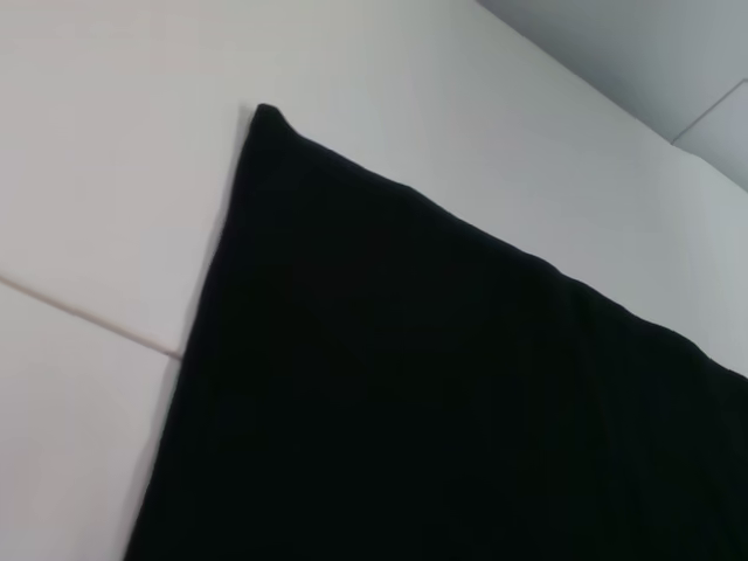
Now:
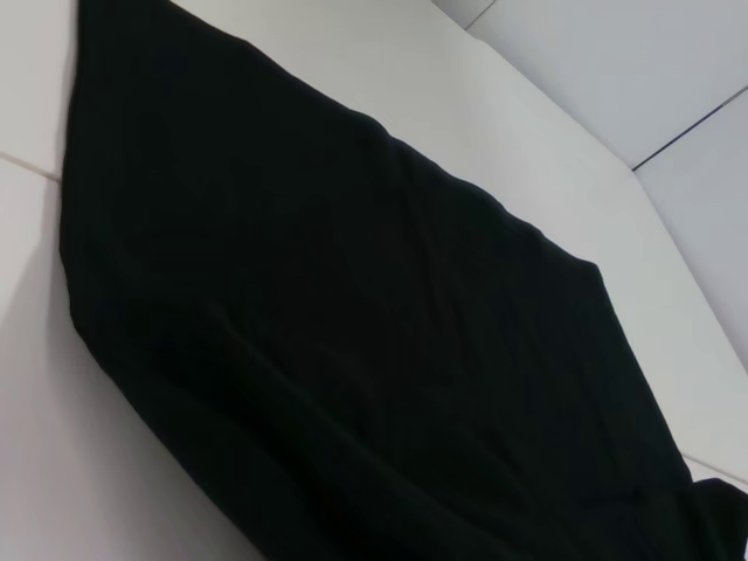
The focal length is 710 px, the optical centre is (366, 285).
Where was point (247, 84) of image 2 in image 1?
[403, 233]
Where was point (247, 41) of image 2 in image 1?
[410, 187]
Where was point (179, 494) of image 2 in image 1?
out of view
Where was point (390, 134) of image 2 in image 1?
[565, 275]
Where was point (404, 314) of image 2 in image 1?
[563, 506]
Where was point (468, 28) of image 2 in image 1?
[674, 141]
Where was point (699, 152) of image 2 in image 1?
out of view
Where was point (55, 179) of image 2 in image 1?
[177, 357]
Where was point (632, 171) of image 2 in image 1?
out of view
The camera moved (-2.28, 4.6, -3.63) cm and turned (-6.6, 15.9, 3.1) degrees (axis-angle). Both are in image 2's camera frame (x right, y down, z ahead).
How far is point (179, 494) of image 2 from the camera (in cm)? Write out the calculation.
In image 1: out of view, so can't triangulate
Depth ≈ 24.5 cm
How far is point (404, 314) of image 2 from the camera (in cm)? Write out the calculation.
In image 1: (563, 506)
Lens distortion: small
Corrected for the turn = (563, 506) rotated by (6.6, -15.9, -3.1) degrees = (367, 407)
Parallax in y = 407 − 314 = 93 px
Pixels from centre = 407 − 285 = 122 px
Depth = (focal length × move down − pixels from centre × move ahead) / parallax = (710 × 4.6 − 122 × (-3.63)) / 93 = (3266 − (-442.86)) / 93 = 3708.86 / 93 = 39.9 cm
